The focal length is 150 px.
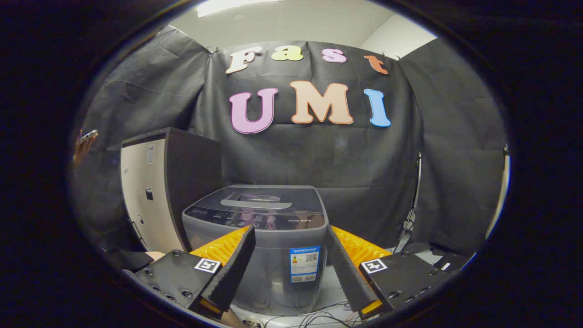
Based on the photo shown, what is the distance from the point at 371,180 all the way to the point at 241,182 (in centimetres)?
73.6

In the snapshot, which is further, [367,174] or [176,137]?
[367,174]

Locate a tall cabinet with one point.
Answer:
[153,191]

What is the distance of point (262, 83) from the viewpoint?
2.385 feet

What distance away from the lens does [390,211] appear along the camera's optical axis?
2.557 ft

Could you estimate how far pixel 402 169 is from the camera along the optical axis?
756mm

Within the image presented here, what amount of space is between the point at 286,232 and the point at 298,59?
1060 millimetres

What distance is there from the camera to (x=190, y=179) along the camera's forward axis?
1.184 ft

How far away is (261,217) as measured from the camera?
325mm

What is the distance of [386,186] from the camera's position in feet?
2.50

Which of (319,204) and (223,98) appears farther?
(223,98)

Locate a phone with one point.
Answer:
(84, 139)

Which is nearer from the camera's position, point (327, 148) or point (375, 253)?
point (375, 253)

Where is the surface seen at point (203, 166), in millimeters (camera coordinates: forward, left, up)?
(441, 309, 14)

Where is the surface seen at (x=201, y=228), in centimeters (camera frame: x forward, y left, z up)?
(27.1, 21.5, -15.3)

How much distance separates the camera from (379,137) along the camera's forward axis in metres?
0.75

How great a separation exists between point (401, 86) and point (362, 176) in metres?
0.85

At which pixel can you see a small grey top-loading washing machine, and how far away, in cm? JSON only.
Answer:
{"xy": [260, 237], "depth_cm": 26.3}

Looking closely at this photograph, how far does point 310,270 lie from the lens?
28.7 cm

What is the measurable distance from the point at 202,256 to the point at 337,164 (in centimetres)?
75.1
